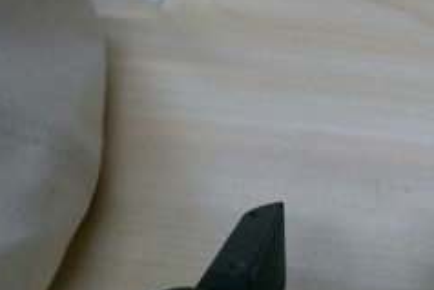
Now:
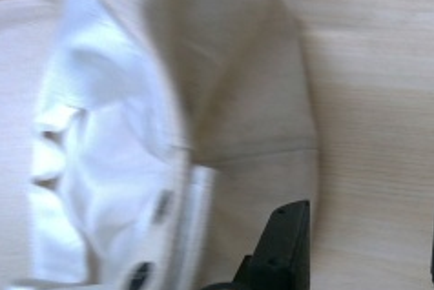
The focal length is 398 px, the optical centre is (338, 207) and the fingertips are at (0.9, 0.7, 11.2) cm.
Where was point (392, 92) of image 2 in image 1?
[227, 129]
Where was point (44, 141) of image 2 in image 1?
out of view
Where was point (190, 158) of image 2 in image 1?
out of view
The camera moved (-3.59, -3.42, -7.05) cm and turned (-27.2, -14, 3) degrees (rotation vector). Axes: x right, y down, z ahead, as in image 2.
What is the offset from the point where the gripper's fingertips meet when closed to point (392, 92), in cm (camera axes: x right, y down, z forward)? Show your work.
Same point in image 1: (227, 129)
Lens distortion: small
Corrected for the turn = (227, 129) rotated by (27.2, 14, -3) degrees = (305, -93)
Shift in y = -93 - 92 = -185 px
Pixels from centre = -93 - 207 = -300 px
Depth = (focal length · move down - pixels from centre · move ahead) / shift = (398 · (-3.42) - (-300) · (-7.05)) / (-185) = (-1361.16 - 2115) / (-185) = -3476.16 / (-185) = 18.8 cm
Right of the camera = (x - centre x) · depth / focal length = (392 - 338) · 18.8 / 398 = 2.6 cm
Down from the camera = (y - centre y) · depth / focal length = (92 - 207) · 18.8 / 398 = -5.4 cm
Offset = (right, down, depth) - fingertips = (2.6, -5.4, 18.8) - (0.9, 0.7, 11.2) = (1.7, -6.1, 7.6) cm
Between the fingers? no
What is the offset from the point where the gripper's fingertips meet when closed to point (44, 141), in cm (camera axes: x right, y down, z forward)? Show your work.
Same point in image 1: out of view, so can't triangulate
Estimated depth ≈ 21.5 cm
Right of the camera ≈ -16.1 cm
Down from the camera ≈ -3.6 cm
Offset = (right, down, depth) - fingertips = (-16.1, -3.6, 21.5) - (0.9, 0.7, 11.2) = (-17.0, -4.3, 10.3) cm
Between the fingers? no
